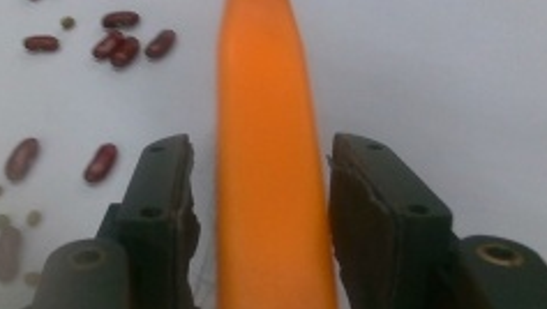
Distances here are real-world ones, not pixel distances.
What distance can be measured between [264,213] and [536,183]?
14.2cm

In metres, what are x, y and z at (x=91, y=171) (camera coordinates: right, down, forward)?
(-0.065, 0.006, 0.171)

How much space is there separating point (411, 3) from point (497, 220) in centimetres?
10.3

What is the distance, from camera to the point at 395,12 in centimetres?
22.6

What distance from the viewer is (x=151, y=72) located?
198 millimetres

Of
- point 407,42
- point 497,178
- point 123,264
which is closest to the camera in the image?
point 123,264

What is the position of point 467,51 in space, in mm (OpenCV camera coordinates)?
(80, -43, 217)

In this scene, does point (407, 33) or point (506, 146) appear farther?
point (407, 33)

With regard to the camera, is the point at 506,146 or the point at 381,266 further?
the point at 506,146

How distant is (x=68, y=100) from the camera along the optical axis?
187mm

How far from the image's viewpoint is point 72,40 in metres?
0.203

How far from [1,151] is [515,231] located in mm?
183

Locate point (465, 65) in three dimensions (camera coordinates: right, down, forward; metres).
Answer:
(0.077, -0.036, 0.213)

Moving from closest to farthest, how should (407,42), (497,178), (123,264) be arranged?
(123,264), (497,178), (407,42)

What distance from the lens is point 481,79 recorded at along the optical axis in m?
0.210

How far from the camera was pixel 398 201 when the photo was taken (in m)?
0.076

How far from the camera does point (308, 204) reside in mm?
85

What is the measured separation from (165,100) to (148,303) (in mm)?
129

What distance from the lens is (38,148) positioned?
0.576 feet

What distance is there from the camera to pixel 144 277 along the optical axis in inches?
2.83

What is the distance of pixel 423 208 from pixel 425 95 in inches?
5.43

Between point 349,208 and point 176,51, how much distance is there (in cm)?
13.9

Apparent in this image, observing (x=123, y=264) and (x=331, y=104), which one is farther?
(x=331, y=104)
